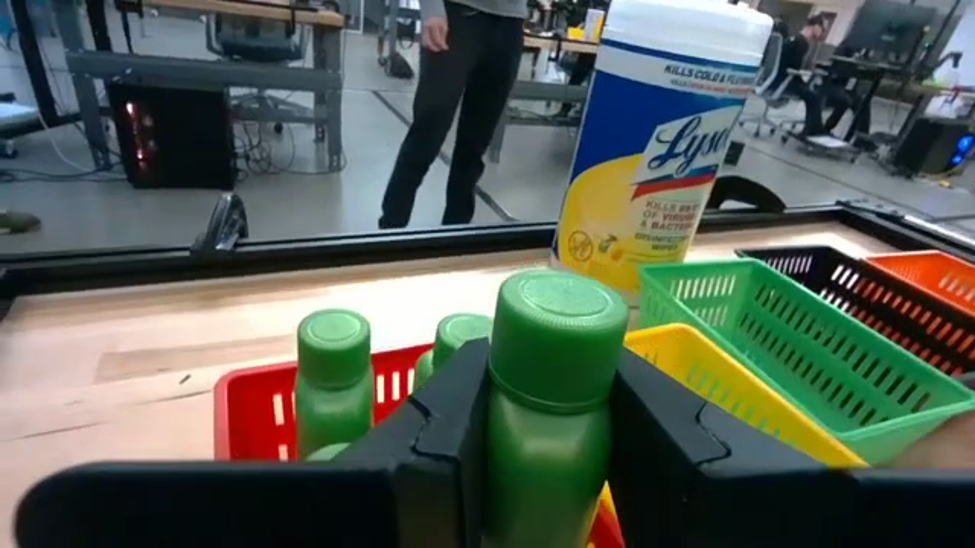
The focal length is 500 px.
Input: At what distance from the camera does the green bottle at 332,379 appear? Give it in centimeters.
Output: Around 14.9 cm
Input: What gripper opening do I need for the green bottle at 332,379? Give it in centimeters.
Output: Around 2.3 cm
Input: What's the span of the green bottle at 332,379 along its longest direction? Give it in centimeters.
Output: Around 4.2 cm
